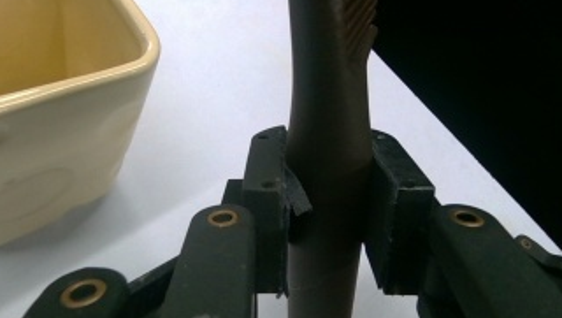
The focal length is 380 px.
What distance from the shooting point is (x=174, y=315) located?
0.052 metres

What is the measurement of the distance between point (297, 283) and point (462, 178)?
335mm

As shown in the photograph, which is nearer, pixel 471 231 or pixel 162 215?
pixel 471 231

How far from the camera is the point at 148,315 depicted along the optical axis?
0.219 ft

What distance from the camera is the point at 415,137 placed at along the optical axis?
0.380m

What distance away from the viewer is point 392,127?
37.2 centimetres

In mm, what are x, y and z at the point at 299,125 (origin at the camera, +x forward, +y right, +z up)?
(86, 4, 8)

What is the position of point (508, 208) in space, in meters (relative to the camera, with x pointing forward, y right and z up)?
(0.392, 0.235, -0.051)

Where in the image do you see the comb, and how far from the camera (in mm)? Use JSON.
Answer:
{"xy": [329, 120], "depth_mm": 83}

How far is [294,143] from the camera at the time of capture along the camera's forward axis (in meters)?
0.089

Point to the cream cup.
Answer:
(14, 93)

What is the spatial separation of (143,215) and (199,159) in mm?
55

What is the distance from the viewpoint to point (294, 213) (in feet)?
0.291

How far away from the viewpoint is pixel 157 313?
6.8 cm

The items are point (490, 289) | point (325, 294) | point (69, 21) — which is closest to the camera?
point (490, 289)

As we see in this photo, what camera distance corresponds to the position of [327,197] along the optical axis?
8.8cm

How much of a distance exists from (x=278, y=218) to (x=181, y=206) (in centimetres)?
16.4

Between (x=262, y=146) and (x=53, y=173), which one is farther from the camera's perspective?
(x=53, y=173)
